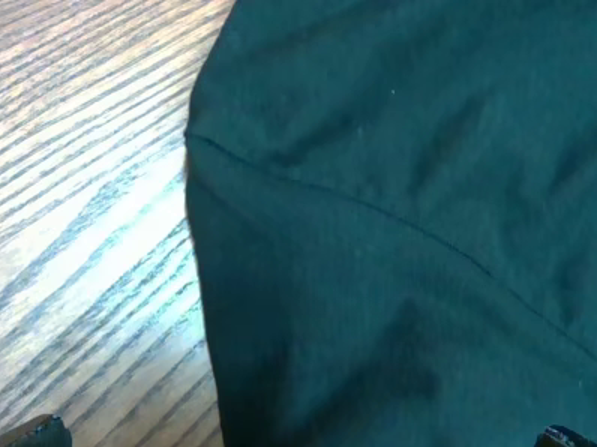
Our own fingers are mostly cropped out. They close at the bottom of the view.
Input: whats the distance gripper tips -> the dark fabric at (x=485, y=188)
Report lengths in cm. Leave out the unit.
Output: 12.9
